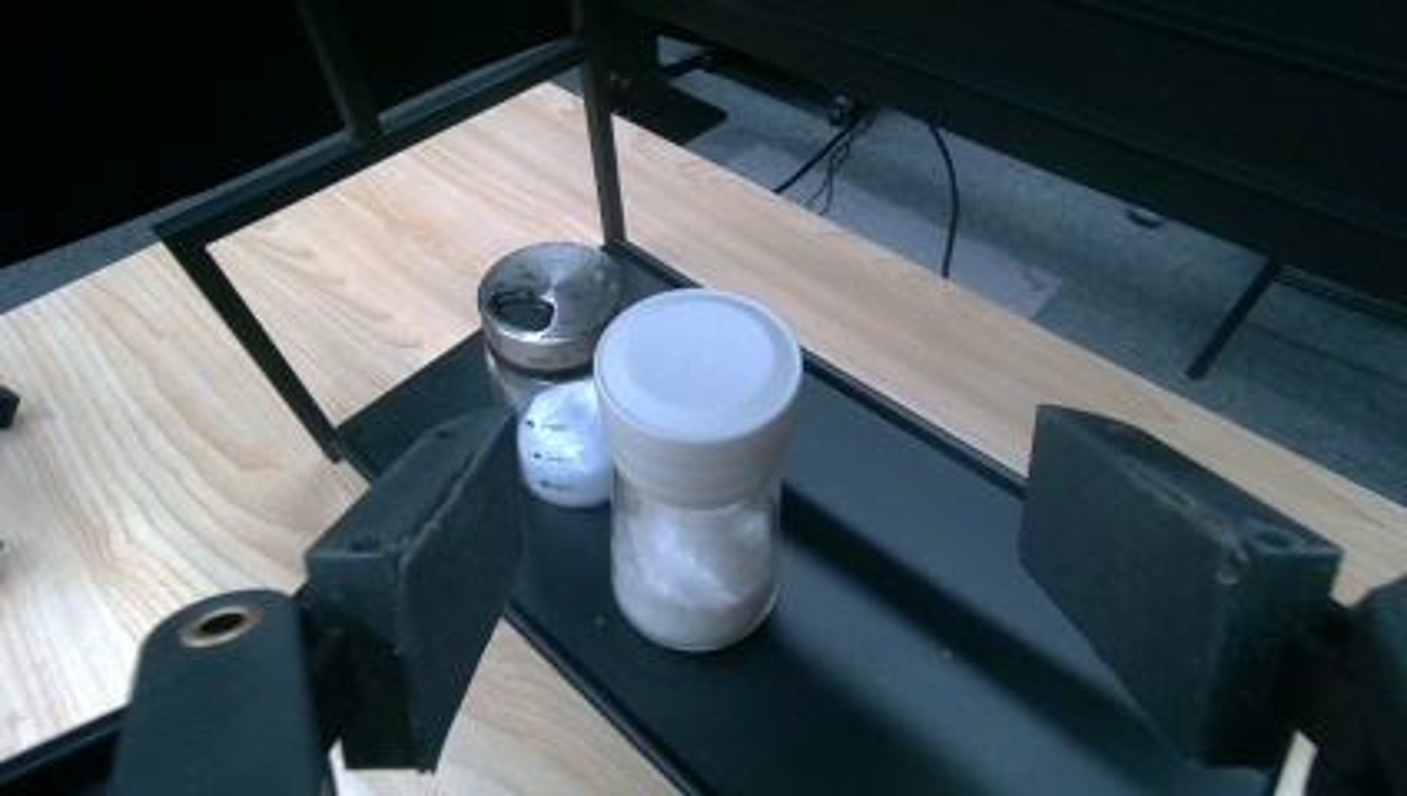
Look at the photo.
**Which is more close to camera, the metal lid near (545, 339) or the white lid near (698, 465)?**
the white lid

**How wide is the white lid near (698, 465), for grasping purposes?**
2.0 inches

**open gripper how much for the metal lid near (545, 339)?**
1.9 inches

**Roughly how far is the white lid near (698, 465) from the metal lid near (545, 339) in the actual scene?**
3.4 inches

